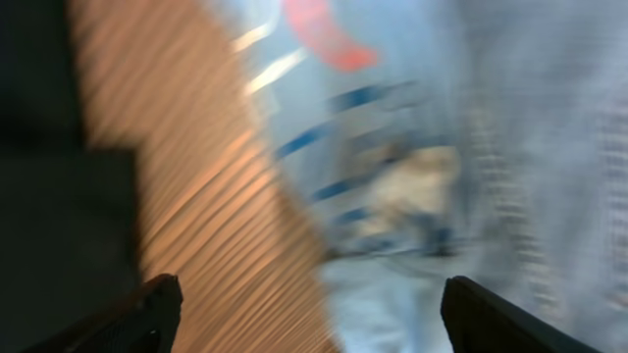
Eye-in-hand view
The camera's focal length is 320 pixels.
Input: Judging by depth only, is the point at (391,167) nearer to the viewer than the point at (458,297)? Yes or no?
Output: No.
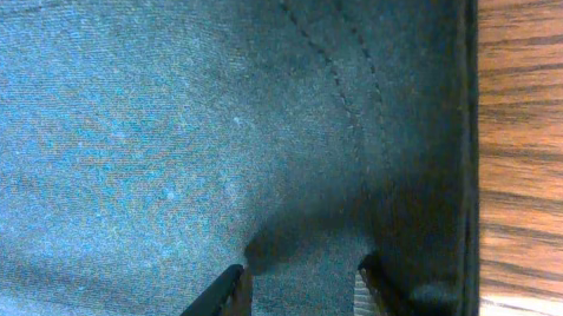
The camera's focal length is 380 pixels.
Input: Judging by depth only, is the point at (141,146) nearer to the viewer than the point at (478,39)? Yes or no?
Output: No.
